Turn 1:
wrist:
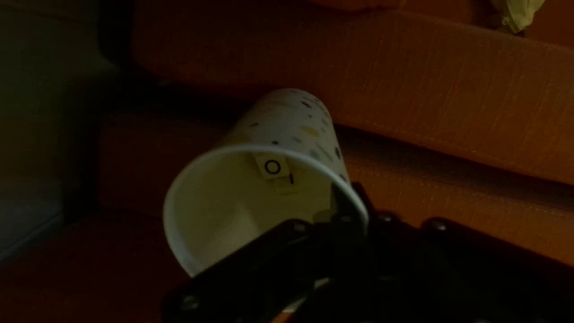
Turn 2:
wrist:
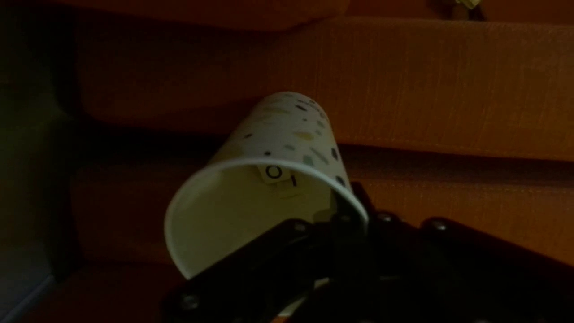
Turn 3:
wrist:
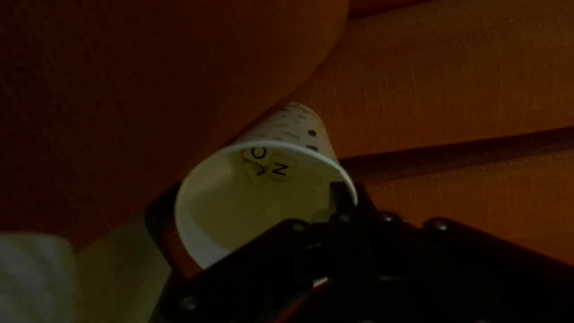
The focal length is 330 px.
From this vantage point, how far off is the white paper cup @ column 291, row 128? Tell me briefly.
Somewhere near 16.5 cm.
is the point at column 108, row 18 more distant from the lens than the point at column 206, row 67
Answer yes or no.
No
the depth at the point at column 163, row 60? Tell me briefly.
I'd estimate 9.5 cm.
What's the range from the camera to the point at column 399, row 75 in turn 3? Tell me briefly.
It's roughly 22.3 cm from the lens.
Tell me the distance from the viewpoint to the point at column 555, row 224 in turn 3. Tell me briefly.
25.8 cm.
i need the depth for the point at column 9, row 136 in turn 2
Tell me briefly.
About 24.3 cm.
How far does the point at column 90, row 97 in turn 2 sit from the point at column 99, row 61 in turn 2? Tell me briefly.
Best guess: 2.8 cm.
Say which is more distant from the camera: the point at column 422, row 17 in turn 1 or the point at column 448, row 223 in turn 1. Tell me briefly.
My answer is the point at column 422, row 17 in turn 1.
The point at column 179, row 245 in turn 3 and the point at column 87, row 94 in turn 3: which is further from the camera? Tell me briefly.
The point at column 179, row 245 in turn 3 is more distant.
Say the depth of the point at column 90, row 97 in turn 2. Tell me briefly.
Depth: 23.8 cm.
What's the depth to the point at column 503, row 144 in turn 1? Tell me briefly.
I'd say 21.7 cm.
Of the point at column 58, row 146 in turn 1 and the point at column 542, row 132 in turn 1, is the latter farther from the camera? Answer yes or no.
No
